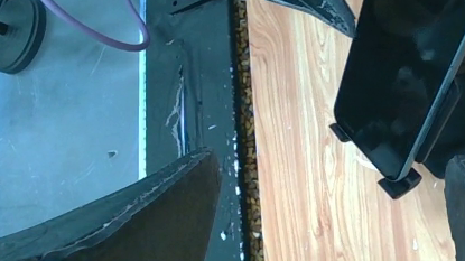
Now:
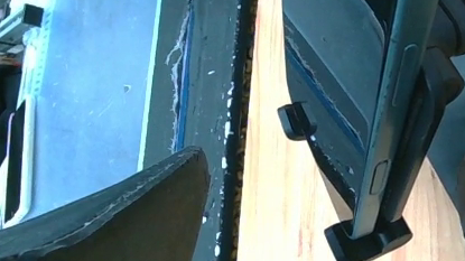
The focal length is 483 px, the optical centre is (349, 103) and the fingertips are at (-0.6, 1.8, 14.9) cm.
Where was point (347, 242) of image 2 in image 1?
[392, 184]
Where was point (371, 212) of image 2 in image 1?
[410, 161]
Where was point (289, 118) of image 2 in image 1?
[339, 129]
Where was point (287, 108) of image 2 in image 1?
[336, 124]
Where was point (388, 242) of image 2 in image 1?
[411, 182]
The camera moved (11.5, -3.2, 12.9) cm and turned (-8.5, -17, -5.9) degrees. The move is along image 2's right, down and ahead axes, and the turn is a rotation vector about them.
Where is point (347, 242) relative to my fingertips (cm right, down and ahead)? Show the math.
In image 1: (392, 184)
Lens distortion: small
Without the rotation = (392, 184) rotated by (8.5, 17, 5.9) degrees = (538, 126)
Shift in x = 538 − 347 = 191 px
Pixels from centre = 538 − 349 = 189 px
Depth = (focal length × move right − pixels from centre × move ahead) ÷ shift = (483 × 11.5 − 189 × 12.9) ÷ 191 = (5554.5 − 2438.1) ÷ 191 = 3116.4 ÷ 191 = 16.3 cm
Right of the camera = (x − centre x) × depth ÷ focal length = (347 − 349) × 16.3 ÷ 483 = -0.1 cm
Down from the camera = (y − centre y) × depth ÷ focal length = (242 − 103) × 16.3 ÷ 483 = 4.7 cm
Offset = (right, down, depth) − fingertips = (-0.1, 4.7, 16.3) − (-0.6, 1.8, 14.9) = (0.5, 2.9, 1.4) cm
Between the fingers? no
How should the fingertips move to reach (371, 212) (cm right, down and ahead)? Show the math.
In image 1: (410, 161)
Lens distortion: small
Without the rotation = (410, 161) rotated by (8.5, 17, 5.9) degrees = (562, 105)
Shift in x = 562 − 371 = 191 px
Pixels from centre = 562 − 349 = 213 px
Depth = (focal length × move right − pixels from centre × move ahead) ÷ shift = (483 × 11.5 − 213 × 12.9) ÷ 191 = (5554.5 − 2747.7) ÷ 191 = 2806.8 ÷ 191 = 14.7 cm
Right of the camera = (x − centre x) × depth ÷ focal length = (371 − 349) × 14.7 ÷ 483 = 0.7 cm
Down from the camera = (y − centre y) × depth ÷ focal length = (212 − 103) × 14.7 ÷ 483 = 3.3 cm
Offset = (right, down, depth) − fingertips = (0.7, 3.3, 14.7) − (-0.6, 1.8, 14.9) = (1.3, 1.5, -0.2) cm
Between the fingers? yes
